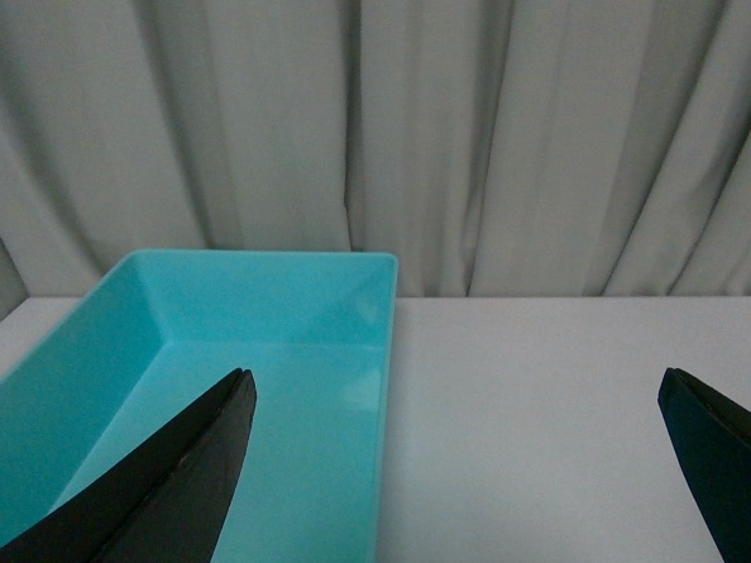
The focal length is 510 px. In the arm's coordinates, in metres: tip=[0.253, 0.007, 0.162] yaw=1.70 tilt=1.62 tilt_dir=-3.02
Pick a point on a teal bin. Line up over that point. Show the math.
Teal bin: at (366, 335)
Going straight down, the gripper lands: below the image
Error right in the image ≈ -0.038 m
Error up in the image ≈ 0.308 m
Image right, in the arm's axes = (cos(yaw), sin(yaw)) = (cos(1.70), sin(1.70)) = (-0.129, 0.992)
Image up, in the arm's axes = (-sin(yaw), cos(yaw)) = (-0.992, -0.129)
Move = error right × image right + error up × image up = -0.038 × (-0.129, 0.992) + 0.308 × (-0.992, -0.129) = (-0.301, -0.077) m
New position = tip + move = (0.253, 0.007) + (-0.301, -0.077) = (-0.048, -0.070) m
Distance to move = √((-0.301)² + (-0.077)²) = 0.311 m
Lined up already (within 0.02 m)? 0.311 ≥ 0.02, so no
